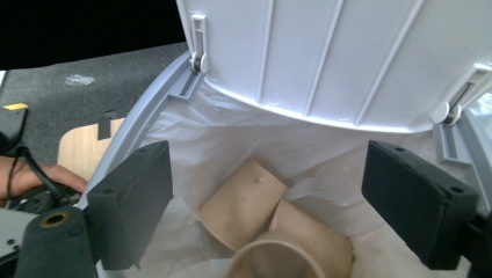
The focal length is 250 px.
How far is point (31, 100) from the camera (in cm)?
130.3
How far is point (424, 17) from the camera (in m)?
0.115
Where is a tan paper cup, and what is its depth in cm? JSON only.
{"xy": [236, 211], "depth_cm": 25.4}
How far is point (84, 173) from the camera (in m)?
0.387
